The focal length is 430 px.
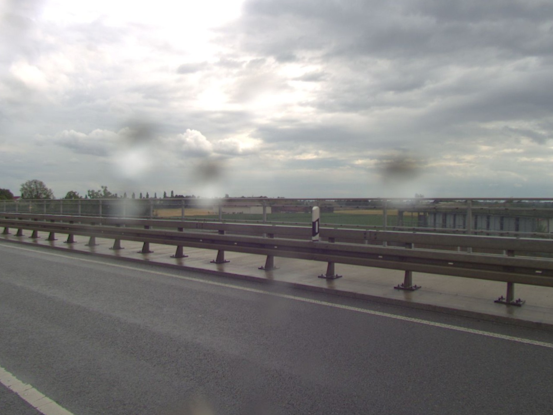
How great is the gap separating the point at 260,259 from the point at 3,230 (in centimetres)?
1521

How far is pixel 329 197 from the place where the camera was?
11.2m

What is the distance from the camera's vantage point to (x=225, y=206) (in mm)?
13459

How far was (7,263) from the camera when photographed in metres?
9.62

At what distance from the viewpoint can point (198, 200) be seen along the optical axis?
46.3 ft

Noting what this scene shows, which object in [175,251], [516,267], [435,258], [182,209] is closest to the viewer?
[516,267]

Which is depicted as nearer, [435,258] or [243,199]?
[435,258]

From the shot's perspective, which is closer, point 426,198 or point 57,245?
point 426,198

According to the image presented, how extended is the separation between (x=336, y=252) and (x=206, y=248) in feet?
9.93

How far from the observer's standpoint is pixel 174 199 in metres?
14.8

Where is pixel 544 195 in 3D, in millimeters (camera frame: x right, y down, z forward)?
(4891, -219, 8365)

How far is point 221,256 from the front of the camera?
904 centimetres

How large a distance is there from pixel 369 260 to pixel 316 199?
4.74m

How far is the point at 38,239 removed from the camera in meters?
14.4

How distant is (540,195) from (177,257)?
24.1ft

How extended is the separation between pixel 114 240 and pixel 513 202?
9319mm

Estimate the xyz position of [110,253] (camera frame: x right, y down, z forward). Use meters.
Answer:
(-4.15, 1.12, 10.53)

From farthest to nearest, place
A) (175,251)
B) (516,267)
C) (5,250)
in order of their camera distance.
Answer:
(5,250)
(175,251)
(516,267)

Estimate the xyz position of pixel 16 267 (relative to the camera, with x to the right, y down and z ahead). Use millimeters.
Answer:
(-5642, 1268, 9034)

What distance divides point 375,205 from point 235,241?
372 centimetres

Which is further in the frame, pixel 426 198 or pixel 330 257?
pixel 426 198

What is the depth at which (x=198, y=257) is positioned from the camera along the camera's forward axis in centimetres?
994

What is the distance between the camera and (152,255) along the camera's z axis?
1016cm
